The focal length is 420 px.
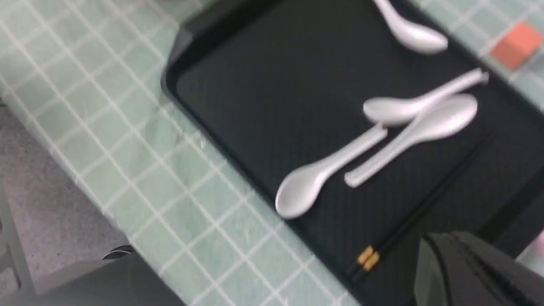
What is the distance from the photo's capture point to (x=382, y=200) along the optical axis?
449 millimetres

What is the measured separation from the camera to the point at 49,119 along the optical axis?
0.493m

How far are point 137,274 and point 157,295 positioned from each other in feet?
0.110

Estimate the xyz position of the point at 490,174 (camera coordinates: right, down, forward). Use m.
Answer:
(0.237, 0.023, 0.458)

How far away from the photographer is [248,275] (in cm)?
43.8

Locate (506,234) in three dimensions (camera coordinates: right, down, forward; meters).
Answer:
(0.234, 0.081, 0.421)

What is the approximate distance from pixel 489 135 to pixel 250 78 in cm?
27.6

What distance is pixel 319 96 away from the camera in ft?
1.596

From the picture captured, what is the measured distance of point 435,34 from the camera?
47.8cm

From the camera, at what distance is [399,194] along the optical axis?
0.451 m

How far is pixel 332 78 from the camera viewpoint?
1.615ft

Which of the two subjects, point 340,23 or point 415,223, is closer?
point 415,223

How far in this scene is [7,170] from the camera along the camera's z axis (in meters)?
1.284

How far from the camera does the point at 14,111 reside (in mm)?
500

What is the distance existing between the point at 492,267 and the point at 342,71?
414 millimetres

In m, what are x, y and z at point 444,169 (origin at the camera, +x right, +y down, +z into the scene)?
(0.187, 0.018, 0.459)

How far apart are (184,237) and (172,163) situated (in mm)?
85

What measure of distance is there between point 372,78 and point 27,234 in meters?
1.156

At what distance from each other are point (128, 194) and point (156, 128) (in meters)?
0.082
